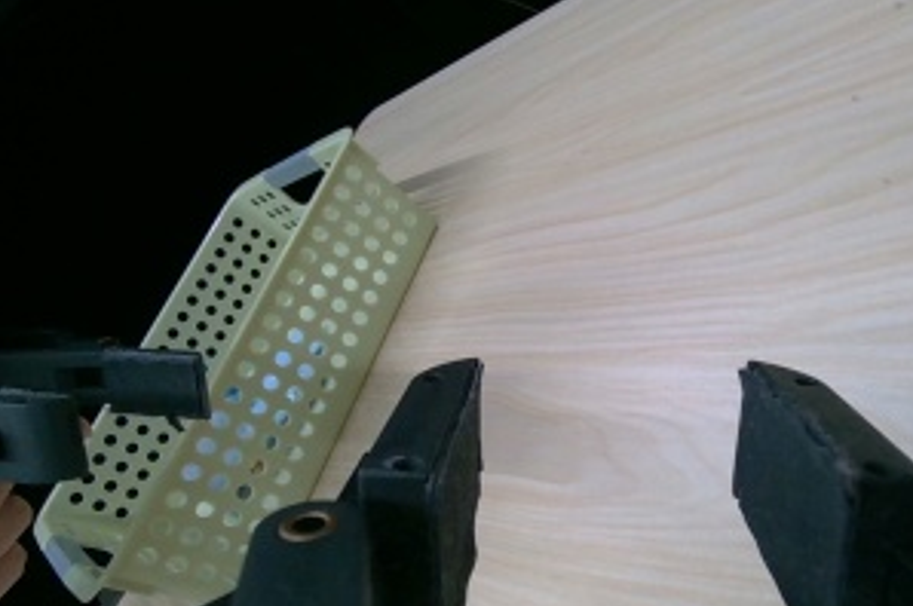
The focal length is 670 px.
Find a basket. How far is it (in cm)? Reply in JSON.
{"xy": [295, 280], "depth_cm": 38.2}
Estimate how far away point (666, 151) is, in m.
0.32
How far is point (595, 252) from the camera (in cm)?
32.1
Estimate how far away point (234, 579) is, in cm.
36.1
